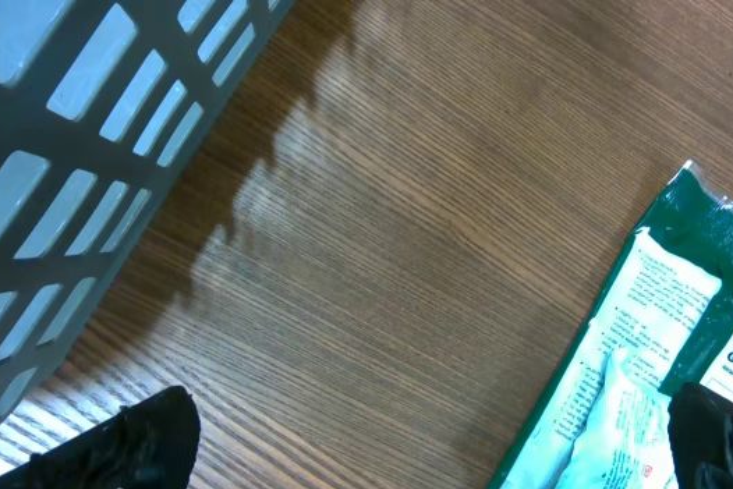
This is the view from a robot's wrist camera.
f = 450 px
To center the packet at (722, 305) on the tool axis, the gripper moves 6.1 inches to the right and 2.4 inches down.
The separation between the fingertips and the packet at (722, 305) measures 8.4 inches.
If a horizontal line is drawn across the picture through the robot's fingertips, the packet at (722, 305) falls above it.
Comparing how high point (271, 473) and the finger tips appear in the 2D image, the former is lower.
